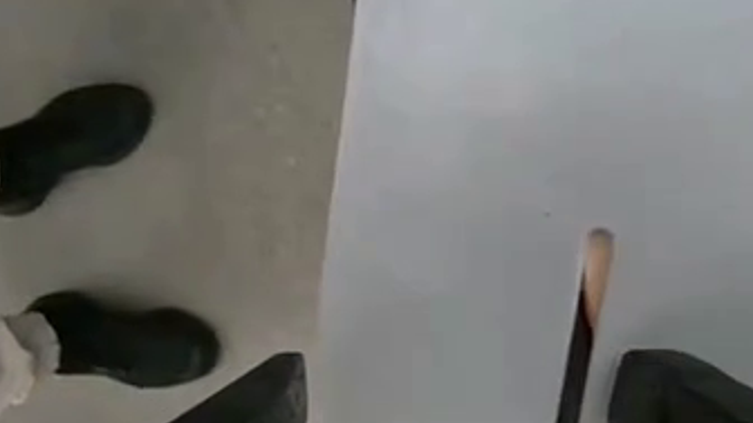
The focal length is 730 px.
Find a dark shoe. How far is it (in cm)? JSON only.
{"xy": [153, 348], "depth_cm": 101.2}
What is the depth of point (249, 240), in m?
1.022
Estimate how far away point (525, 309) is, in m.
0.115
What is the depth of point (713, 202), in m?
0.106
